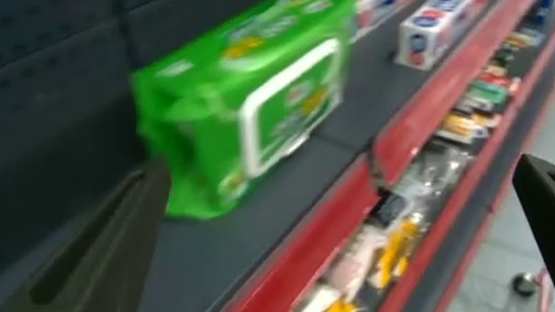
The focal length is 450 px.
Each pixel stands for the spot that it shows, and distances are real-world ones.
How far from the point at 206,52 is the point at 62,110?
0.249 m

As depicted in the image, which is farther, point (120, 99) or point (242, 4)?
point (242, 4)

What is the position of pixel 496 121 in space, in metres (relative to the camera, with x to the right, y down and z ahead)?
(0.528, -0.082, 1.069)

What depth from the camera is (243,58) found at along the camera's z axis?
11.96 inches

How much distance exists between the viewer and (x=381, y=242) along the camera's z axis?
721 mm

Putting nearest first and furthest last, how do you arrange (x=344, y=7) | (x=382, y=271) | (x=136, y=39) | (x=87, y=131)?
1. (x=344, y=7)
2. (x=87, y=131)
3. (x=136, y=39)
4. (x=382, y=271)

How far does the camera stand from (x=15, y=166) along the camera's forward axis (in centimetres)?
42.1

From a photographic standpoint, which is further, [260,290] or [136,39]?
[136,39]

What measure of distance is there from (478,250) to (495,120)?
498mm

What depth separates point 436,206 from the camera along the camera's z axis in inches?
34.07

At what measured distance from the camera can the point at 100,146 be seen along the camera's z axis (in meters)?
0.432

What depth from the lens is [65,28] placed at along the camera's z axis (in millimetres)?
487

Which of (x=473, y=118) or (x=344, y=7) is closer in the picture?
(x=344, y=7)

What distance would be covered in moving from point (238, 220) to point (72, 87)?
28.9 cm

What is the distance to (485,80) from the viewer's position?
120.4 cm

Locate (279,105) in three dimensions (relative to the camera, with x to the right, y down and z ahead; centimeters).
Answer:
(0.2, -3.4, 32.2)

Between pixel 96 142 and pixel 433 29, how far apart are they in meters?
0.337

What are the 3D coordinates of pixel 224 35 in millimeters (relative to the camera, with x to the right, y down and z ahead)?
(-37, -85, 334)

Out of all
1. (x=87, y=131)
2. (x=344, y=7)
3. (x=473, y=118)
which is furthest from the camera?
(x=473, y=118)

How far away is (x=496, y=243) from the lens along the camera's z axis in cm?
139.0

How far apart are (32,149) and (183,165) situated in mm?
203

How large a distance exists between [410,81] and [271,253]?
240 millimetres

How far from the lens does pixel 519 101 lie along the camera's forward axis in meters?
1.165
